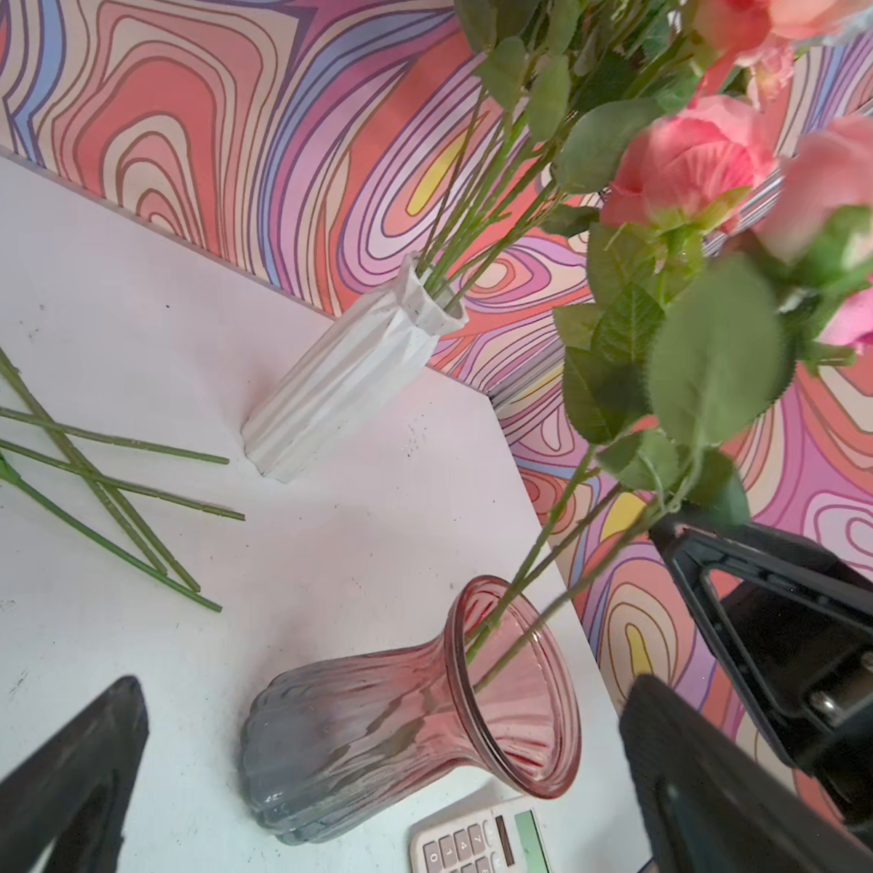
(1) gripper-frame offset to the pink flower near column 703, row 153?
[a] 161 millimeters left; 94 millimeters down; 211 millimeters forward
[b] 161 millimeters right; 94 millimeters down; 211 millimeters forward
[c] 161 millimeters right; 94 millimeters up; 211 millimeters forward
[d] 161 millimeters left; 94 millimeters up; 211 millimeters forward
Solution: [c]
(2) how much sideways and how much vertical for the gripper to target the vase near column 363, row 725
[a] 11 millimeters left; 186 millimeters up
[b] 11 millimeters left; 186 millimeters down
Solution: [b]
(3) Is the vase near column 363, row 725 beyond where the jaws end up after a 190 millimeters advance along their pointing direction?
[a] No
[b] Yes
Solution: [a]
